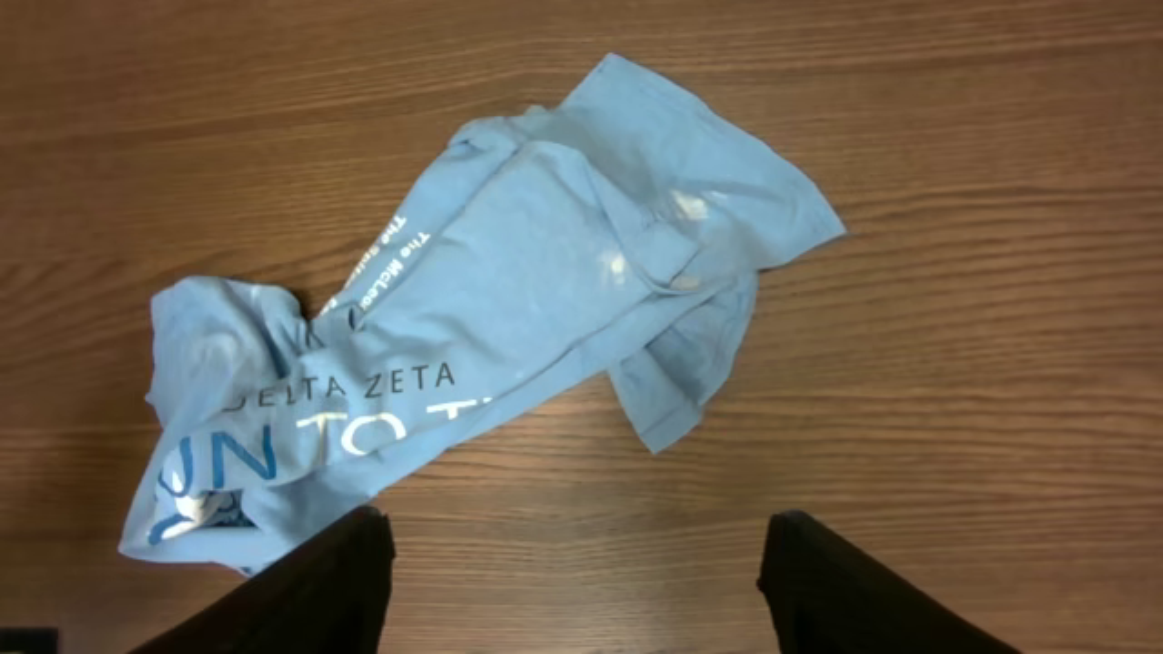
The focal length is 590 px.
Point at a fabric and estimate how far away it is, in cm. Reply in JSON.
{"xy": [595, 218], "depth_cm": 34.8}
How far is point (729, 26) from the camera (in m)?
0.382
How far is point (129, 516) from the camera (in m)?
0.351
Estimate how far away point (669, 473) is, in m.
0.383
